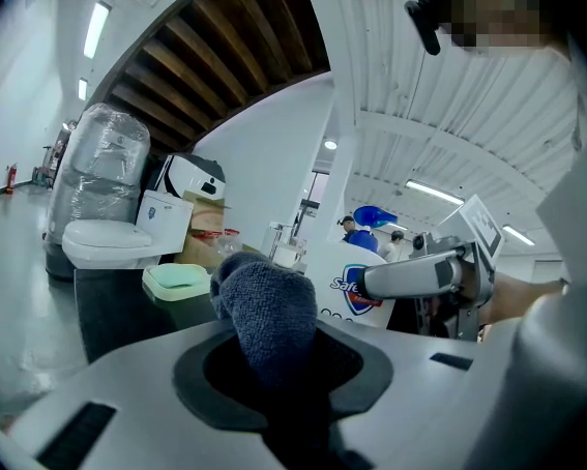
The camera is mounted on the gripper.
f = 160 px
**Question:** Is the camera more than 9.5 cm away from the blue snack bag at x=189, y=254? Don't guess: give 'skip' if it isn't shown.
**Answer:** skip

**Question:** Camera distance of point x=206, y=192? Tell me briefly.
**Answer:** Measured from the camera, point x=206, y=192 is 116 cm away.

**Question:** Checking: how far is point x=370, y=191 from the bunched dark blue cloth at x=267, y=314? Use a full sentence. Don't guess: give 'skip' if it isn't shown.
**Answer:** The direct distance between point x=370, y=191 and the bunched dark blue cloth at x=267, y=314 works out to 455 cm.

**Question:** For this image, determine the depth of point x=150, y=277. Tell me briefly.
**Answer:** Point x=150, y=277 lies at roughly 17 cm from the camera.

